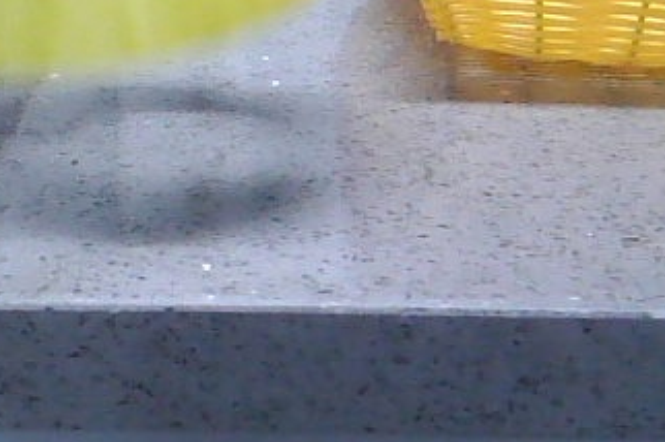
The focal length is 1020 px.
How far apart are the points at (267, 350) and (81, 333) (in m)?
0.047
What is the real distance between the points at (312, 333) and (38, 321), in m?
0.068
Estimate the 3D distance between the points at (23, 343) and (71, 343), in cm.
1.2
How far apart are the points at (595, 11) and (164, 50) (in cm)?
18.5
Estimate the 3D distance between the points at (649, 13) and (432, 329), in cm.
16.7
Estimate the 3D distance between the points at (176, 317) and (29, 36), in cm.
7.7
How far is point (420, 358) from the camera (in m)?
0.255
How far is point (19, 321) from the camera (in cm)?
25.3
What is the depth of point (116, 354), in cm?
25.6
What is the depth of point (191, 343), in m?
0.255
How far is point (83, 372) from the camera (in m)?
0.258
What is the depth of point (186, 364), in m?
0.257
